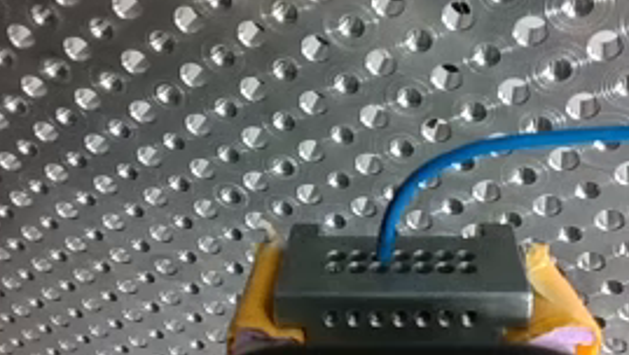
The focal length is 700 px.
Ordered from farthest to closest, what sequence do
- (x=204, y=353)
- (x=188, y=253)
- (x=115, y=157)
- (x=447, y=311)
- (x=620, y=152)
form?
(x=204, y=353) → (x=188, y=253) → (x=115, y=157) → (x=620, y=152) → (x=447, y=311)

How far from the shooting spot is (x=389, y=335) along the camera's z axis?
115 millimetres

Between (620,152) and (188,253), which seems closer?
(620,152)

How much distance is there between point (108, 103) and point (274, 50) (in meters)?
0.070

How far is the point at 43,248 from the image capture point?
31.9 cm

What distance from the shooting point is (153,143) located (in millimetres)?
258

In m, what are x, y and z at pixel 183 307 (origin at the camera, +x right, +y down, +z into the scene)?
(-0.057, 0.057, 0.318)

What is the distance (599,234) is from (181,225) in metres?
0.157

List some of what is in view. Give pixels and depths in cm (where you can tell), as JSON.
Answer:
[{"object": "small grey block", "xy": [405, 274], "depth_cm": 11.4}, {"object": "blue cable", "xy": [592, 136]}]

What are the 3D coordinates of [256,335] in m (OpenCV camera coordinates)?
(-0.009, 0.026, 0.116)

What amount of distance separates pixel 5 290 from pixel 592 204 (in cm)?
27.3

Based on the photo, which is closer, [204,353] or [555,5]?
[555,5]

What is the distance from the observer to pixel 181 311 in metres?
0.322

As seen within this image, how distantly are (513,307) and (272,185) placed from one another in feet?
0.502

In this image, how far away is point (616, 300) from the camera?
9.44 inches

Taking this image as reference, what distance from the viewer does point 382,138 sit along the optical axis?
8.87 inches

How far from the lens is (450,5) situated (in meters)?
0.192

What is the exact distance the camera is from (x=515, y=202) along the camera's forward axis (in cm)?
22.6
